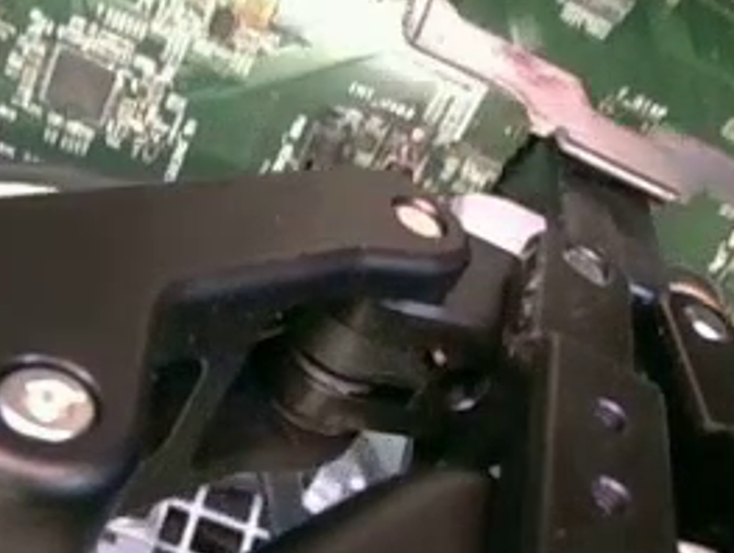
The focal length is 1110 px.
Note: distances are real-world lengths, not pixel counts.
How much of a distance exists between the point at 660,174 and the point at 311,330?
0.220 ft

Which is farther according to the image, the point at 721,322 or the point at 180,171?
the point at 180,171

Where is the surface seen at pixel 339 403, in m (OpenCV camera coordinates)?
(-0.002, 0.012, 0.110)

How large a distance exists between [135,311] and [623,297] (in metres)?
0.060

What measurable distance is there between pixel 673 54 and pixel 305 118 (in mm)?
69

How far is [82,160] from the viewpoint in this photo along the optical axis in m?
0.218

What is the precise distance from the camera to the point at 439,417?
113 mm

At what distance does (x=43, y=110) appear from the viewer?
214 millimetres

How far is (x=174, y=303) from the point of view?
88mm

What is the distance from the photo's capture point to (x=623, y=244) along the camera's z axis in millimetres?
140

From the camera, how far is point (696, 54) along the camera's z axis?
193mm

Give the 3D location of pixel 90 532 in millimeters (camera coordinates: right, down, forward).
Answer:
(-17, 16, 73)

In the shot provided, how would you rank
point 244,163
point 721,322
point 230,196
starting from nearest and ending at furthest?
point 230,196, point 721,322, point 244,163

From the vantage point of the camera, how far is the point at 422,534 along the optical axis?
3.14 inches

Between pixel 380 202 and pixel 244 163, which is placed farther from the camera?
pixel 244 163

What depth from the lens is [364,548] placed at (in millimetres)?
76

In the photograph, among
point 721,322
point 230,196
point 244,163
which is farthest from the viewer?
point 244,163

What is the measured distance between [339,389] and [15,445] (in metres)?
0.046

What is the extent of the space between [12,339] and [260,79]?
0.446 ft

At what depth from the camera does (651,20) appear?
19.0 cm

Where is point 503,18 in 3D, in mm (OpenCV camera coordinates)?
(24, -45, 193)
